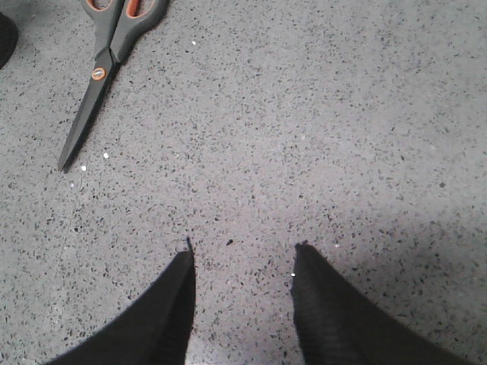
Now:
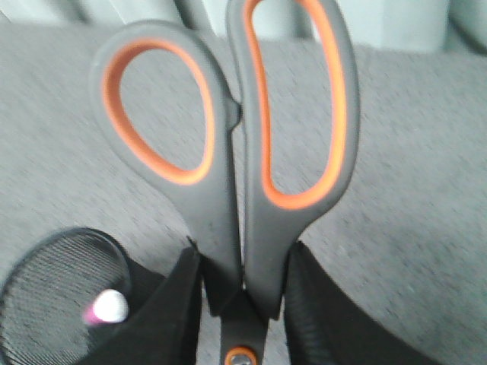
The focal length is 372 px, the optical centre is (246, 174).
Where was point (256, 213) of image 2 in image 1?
moved
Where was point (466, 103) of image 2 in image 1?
out of view
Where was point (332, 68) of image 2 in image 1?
out of view
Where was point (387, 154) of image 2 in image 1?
out of view
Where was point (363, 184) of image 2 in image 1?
out of view
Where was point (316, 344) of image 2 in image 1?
on the gripper
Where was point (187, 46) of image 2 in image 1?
out of view
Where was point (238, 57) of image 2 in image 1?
out of view
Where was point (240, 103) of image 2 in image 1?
out of view
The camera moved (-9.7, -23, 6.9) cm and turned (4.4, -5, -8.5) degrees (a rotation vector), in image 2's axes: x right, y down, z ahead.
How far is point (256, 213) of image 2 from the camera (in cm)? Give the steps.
Same point in image 1: it moved, so can't triangulate
Depth: about 10.7 cm
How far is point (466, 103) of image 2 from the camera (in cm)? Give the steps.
Same point in image 1: out of view, so can't triangulate
Depth: about 33.1 cm
